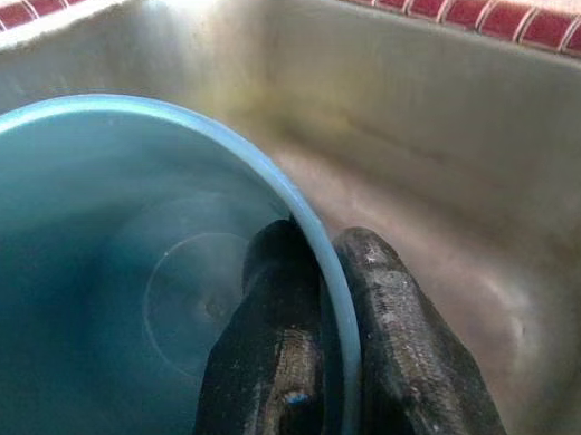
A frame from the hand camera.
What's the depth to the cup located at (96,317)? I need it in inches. 5.0 inches or so.
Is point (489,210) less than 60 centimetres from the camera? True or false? True
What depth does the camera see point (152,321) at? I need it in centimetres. Depth: 13.5 centimetres.
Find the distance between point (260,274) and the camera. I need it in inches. That's 2.9 inches.
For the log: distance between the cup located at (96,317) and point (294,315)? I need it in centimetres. Somewhere around 8.5 centimetres.
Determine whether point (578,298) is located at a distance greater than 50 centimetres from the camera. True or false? False
